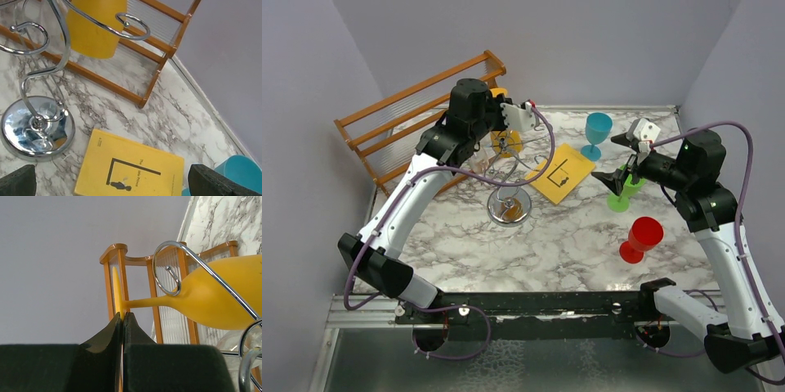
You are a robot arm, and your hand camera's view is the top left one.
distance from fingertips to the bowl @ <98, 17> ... 25.2 cm.
